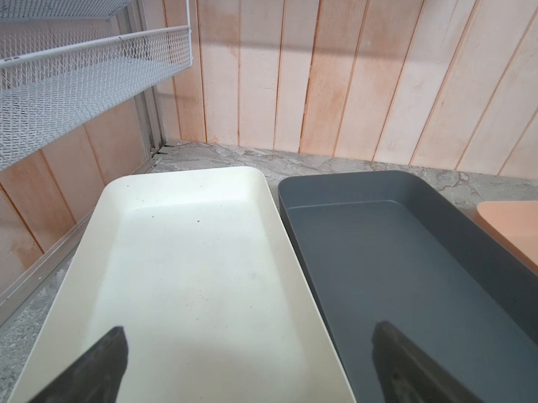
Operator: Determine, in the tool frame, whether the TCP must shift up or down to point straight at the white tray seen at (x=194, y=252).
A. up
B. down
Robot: B.
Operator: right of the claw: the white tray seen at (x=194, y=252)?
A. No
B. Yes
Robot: A.
